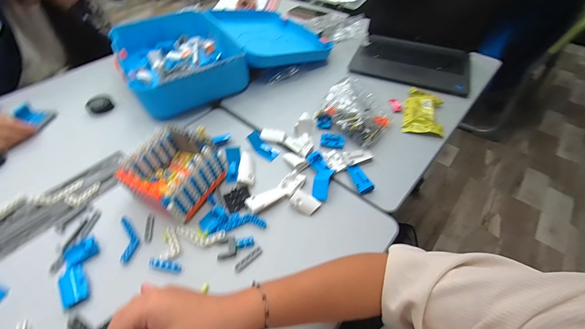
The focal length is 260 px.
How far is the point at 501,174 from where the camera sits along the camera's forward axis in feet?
4.089

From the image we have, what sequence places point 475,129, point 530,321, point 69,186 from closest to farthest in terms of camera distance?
1. point 530,321
2. point 69,186
3. point 475,129

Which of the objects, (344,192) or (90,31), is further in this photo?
(90,31)

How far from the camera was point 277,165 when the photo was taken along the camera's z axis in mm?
521

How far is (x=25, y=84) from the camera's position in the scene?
30.42 inches

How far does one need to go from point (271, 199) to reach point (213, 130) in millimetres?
258

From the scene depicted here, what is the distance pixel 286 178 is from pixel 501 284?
0.333 metres

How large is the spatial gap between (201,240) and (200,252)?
0.019 meters

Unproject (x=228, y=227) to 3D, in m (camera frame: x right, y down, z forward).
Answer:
(-0.107, 0.105, 0.429)

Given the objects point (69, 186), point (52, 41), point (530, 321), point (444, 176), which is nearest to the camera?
point (530, 321)

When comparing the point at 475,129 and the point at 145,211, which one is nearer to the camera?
the point at 145,211

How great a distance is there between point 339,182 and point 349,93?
219mm

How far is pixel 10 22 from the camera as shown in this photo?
2.310 feet

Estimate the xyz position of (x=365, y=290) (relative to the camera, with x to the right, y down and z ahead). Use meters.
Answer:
(0.084, 0.145, 0.295)

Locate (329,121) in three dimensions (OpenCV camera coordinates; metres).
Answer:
(0.084, -0.097, 0.589)

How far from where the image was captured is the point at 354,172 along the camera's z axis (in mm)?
503

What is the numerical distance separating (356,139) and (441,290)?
347 mm

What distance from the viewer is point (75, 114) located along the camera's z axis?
2.017 ft

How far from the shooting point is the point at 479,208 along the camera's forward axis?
1.140 metres

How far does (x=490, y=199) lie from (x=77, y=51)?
1.761 metres

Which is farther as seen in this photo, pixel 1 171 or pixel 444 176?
pixel 444 176

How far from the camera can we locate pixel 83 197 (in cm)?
46.5

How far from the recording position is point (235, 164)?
49.9cm
